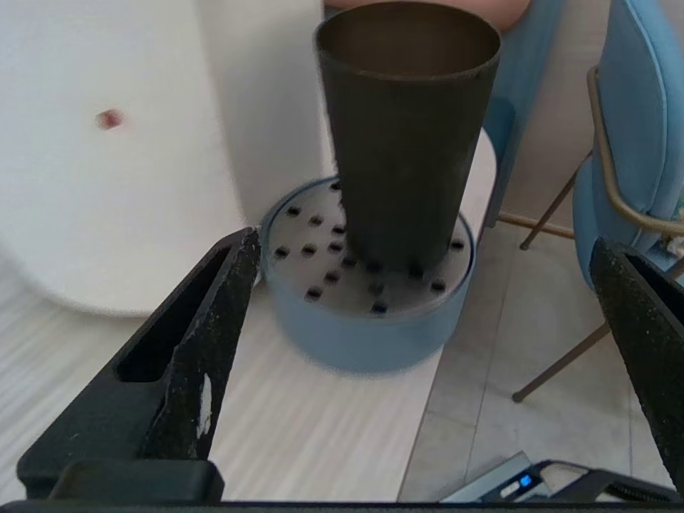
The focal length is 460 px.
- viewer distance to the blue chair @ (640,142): 66 centimeters
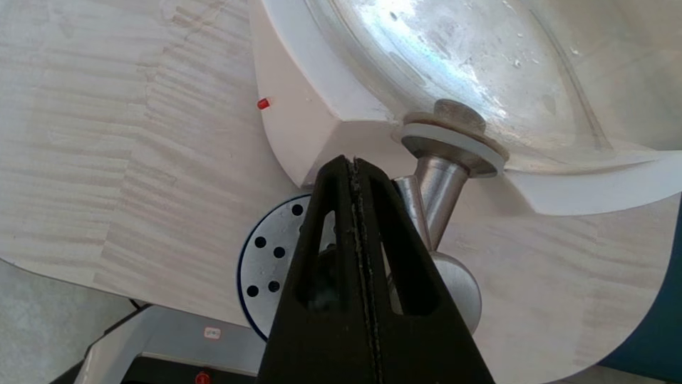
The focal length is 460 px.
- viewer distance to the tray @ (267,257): 32 centimeters
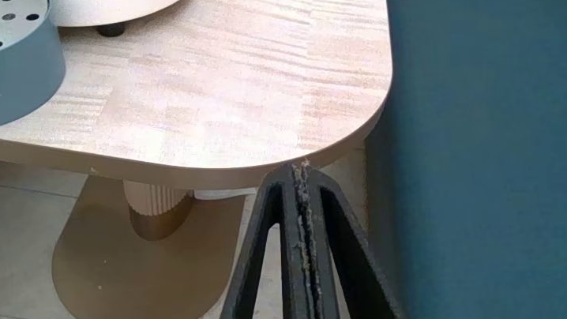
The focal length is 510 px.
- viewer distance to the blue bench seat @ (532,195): 77 centimeters
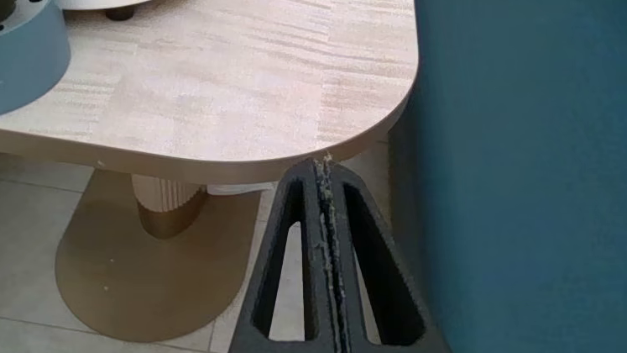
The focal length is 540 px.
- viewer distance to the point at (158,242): 110 centimeters
